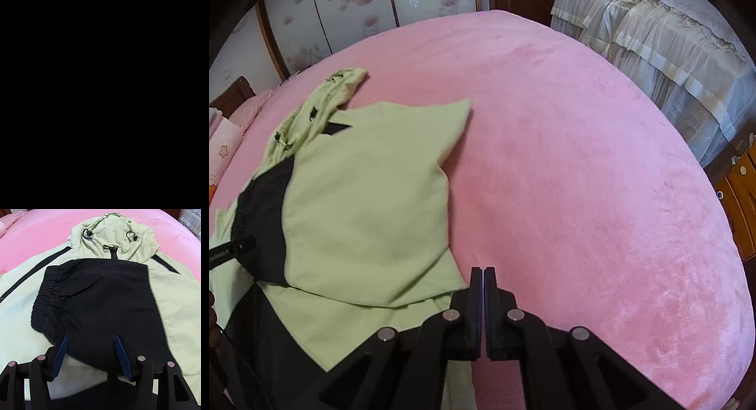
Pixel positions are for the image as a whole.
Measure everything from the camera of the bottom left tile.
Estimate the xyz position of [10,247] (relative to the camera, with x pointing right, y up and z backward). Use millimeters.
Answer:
(-349, 253, -251)

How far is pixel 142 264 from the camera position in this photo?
0.555ft

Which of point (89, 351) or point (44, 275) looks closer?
point (89, 351)

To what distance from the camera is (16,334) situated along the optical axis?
119 mm

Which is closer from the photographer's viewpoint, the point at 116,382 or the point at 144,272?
the point at 116,382

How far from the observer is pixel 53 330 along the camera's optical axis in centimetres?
12.2

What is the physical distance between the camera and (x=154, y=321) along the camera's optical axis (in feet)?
0.439

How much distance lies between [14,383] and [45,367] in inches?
1.12

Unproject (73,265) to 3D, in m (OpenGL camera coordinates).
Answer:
(-0.042, 0.071, -0.155)

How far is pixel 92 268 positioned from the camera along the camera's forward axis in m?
0.159

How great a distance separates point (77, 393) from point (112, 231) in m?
0.328

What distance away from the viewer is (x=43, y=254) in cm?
19.5

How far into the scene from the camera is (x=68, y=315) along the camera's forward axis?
0.440 ft

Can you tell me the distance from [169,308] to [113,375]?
0.431 feet

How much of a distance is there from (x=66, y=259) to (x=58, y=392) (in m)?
0.211

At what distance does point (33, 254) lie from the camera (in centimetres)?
20.9

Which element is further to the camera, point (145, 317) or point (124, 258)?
point (124, 258)
